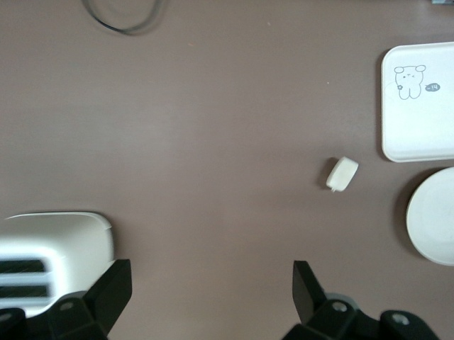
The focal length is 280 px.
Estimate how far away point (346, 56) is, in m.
0.527
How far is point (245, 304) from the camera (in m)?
0.589
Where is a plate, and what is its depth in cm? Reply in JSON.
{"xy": [434, 227], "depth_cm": 56.3}
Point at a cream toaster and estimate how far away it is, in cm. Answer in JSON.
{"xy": [50, 248], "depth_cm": 41.2}
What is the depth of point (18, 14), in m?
0.523
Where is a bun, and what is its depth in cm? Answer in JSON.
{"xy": [342, 173], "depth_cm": 52.5}
